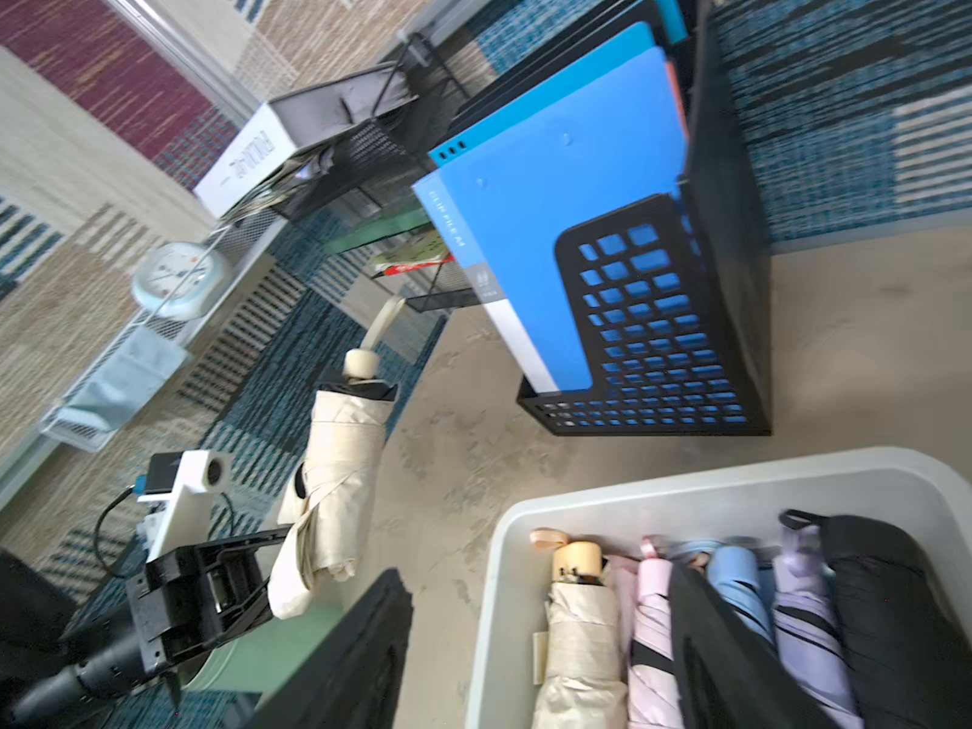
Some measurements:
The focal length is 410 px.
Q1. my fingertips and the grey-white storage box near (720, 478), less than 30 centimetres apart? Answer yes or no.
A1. Yes.

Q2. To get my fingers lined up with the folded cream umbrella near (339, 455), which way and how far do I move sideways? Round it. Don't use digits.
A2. Sixteen centimetres to the left.

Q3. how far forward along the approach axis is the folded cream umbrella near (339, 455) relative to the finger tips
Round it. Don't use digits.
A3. Twenty centimetres.

